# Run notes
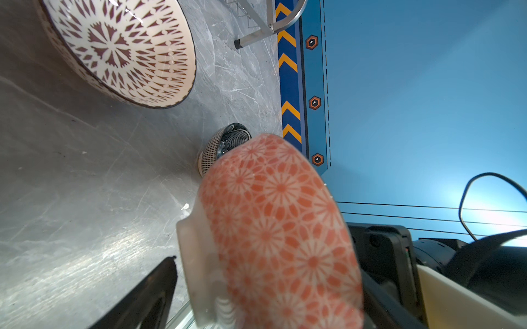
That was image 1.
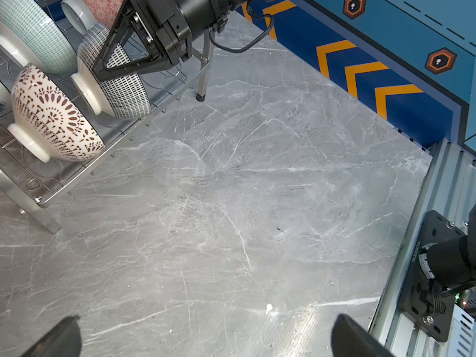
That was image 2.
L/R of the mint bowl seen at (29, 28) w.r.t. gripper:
Left.
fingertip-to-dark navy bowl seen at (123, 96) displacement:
Left 97 millimetres; up 37 millimetres; forward 244 millimetres.
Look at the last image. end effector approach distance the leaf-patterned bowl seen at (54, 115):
195 millimetres.
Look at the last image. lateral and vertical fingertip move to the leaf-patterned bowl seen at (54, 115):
Left 152 millimetres; up 28 millimetres.
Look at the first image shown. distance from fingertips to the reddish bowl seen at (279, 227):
44 millimetres.
